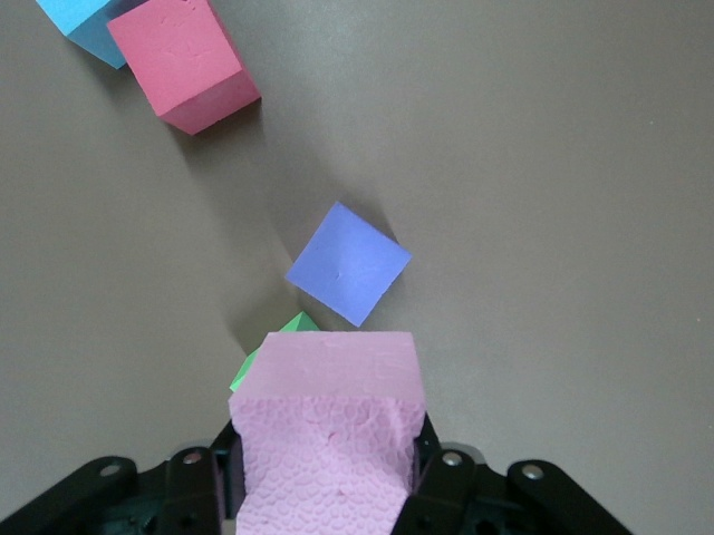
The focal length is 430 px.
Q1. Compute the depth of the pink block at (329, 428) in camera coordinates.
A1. About 116mm from the camera.

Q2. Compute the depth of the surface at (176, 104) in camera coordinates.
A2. About 259mm from the camera.

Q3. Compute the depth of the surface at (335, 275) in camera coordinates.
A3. About 280mm from the camera.

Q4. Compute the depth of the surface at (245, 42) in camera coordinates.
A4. About 311mm from the camera.

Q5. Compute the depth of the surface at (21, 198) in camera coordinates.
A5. About 319mm from the camera.

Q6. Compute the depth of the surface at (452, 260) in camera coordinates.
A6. About 344mm from the camera.

